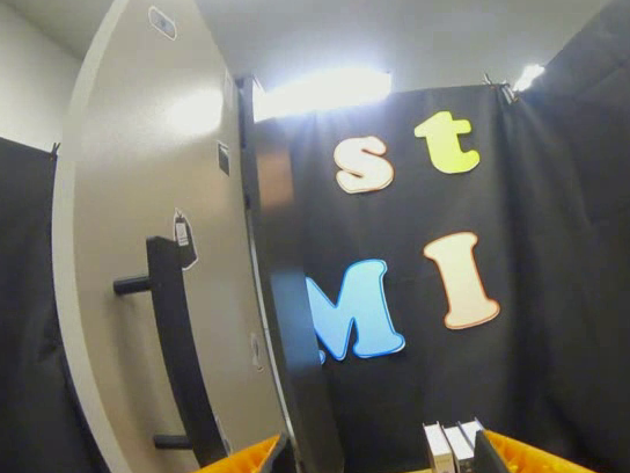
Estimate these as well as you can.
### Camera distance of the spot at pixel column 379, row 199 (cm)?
~108.6 cm

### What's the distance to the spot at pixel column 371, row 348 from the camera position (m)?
~0.912 m

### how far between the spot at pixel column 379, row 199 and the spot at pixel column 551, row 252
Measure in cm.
~53.1 cm

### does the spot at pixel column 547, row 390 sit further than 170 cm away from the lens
no

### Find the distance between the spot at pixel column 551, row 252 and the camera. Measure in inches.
~33.5 in

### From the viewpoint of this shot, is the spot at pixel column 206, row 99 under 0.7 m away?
yes

